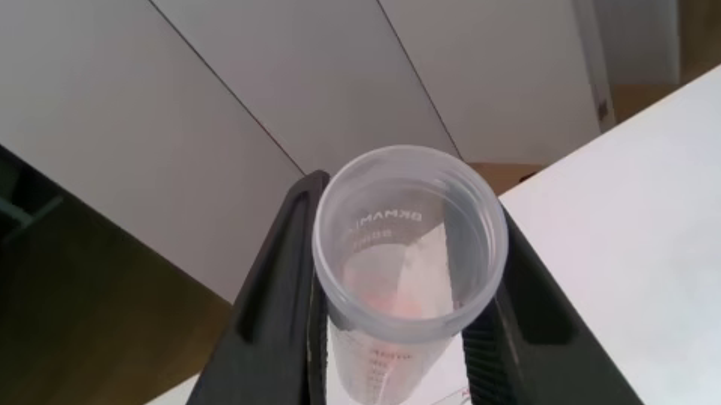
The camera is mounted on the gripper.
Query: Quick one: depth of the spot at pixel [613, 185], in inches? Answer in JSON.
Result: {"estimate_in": 15.7}
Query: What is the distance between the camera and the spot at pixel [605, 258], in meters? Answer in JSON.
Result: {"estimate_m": 0.371}
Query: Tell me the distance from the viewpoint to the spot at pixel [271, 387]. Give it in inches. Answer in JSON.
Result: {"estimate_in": 2.8}
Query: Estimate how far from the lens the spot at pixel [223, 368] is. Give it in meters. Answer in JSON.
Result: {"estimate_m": 0.074}
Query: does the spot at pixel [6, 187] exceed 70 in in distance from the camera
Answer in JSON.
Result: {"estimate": true}
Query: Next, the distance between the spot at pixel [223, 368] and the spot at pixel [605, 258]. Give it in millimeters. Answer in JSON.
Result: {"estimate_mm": 361}
